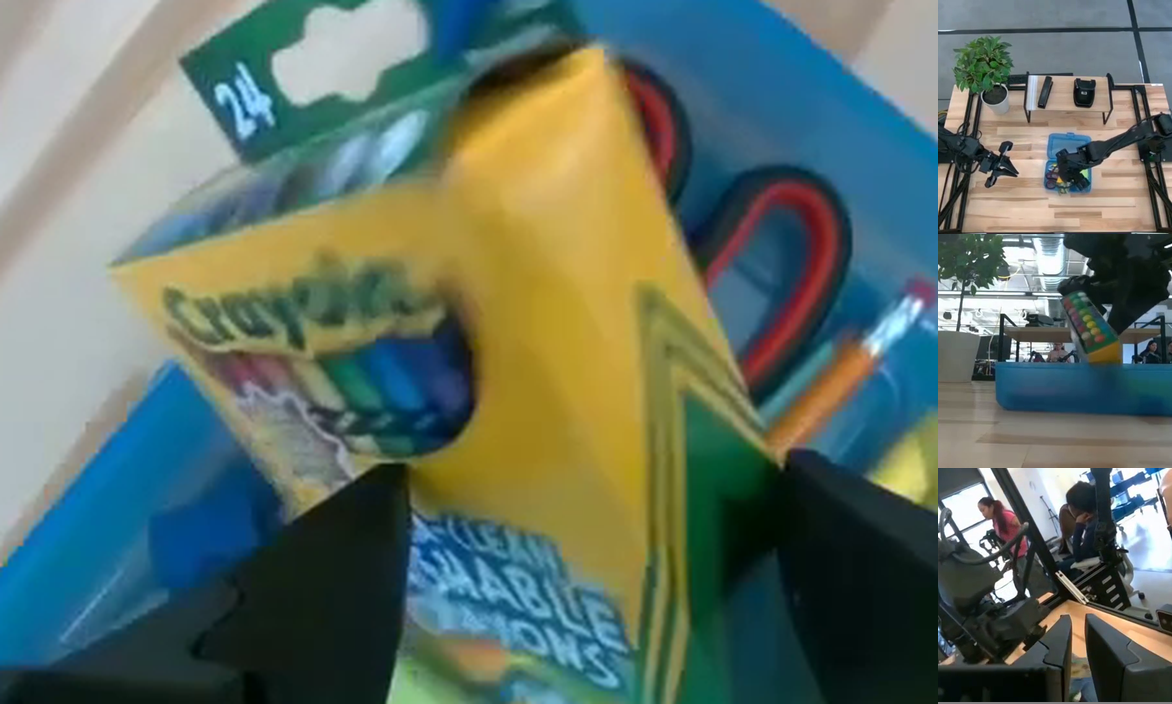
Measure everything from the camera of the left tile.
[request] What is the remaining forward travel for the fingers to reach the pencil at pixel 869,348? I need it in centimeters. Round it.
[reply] 7 centimeters in the pointing direction.
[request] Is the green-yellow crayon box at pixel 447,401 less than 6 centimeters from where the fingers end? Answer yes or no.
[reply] Yes.
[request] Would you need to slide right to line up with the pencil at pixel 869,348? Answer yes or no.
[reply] Yes.
